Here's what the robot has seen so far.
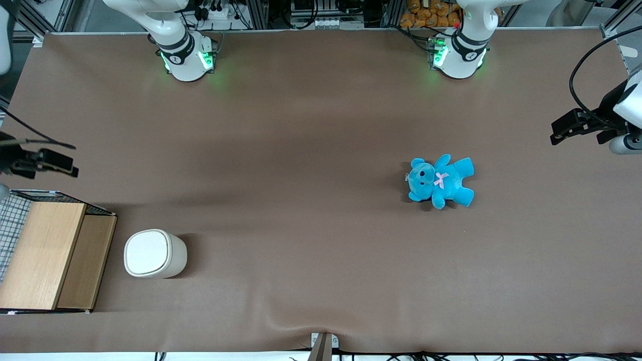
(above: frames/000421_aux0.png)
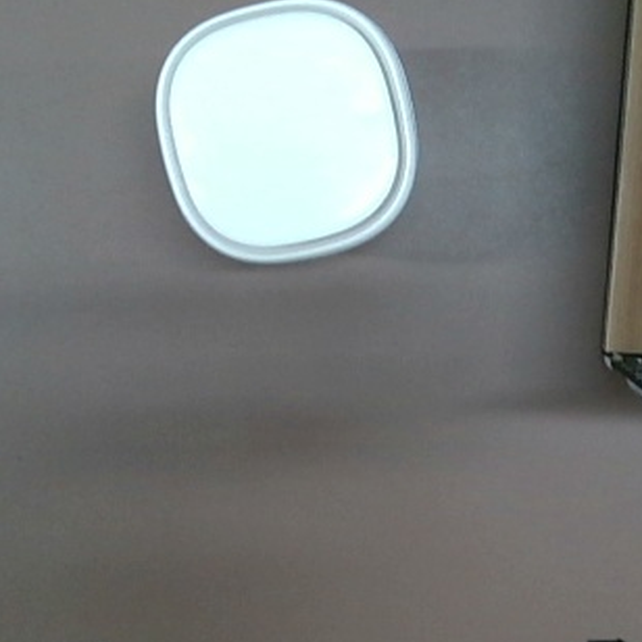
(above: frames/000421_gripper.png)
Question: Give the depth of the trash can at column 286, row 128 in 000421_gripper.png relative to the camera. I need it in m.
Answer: 0.410

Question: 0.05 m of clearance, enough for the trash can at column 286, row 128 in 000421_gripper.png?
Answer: No.

